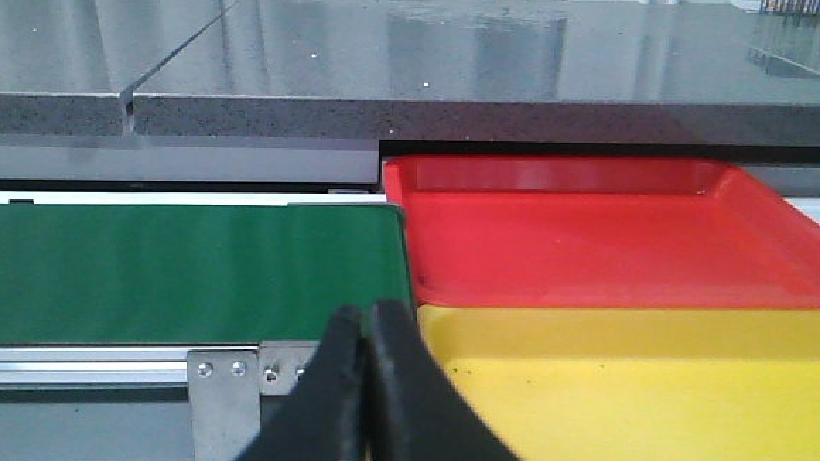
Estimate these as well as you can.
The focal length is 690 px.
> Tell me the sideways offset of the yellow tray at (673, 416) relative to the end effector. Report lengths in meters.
My estimate is 0.163 meters right.
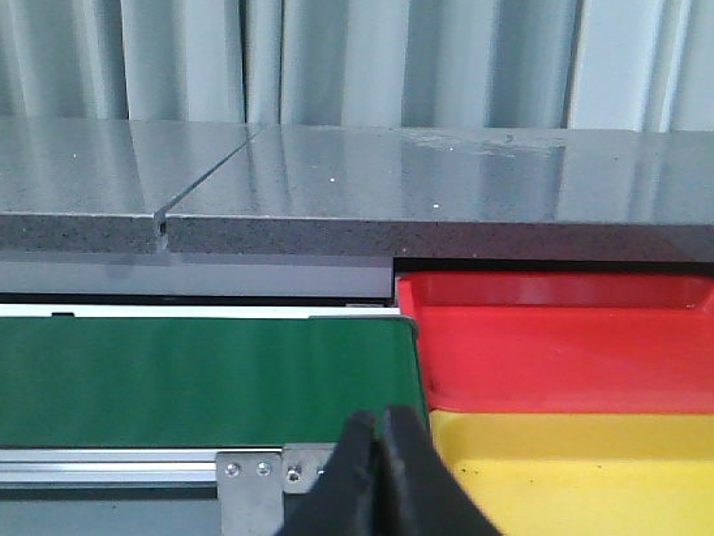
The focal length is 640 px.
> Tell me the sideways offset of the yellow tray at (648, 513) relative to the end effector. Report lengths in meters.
My estimate is 0.154 meters right.
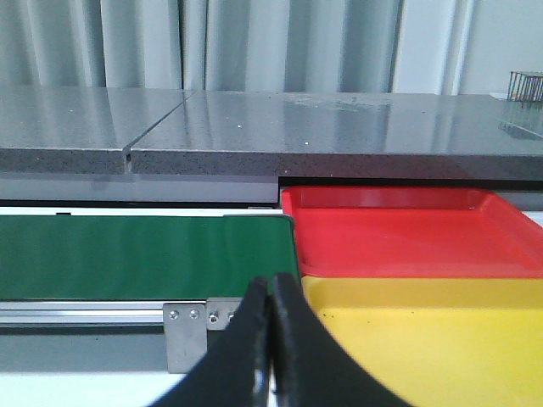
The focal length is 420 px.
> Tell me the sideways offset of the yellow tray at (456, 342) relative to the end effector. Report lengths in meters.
My estimate is 0.164 meters right.
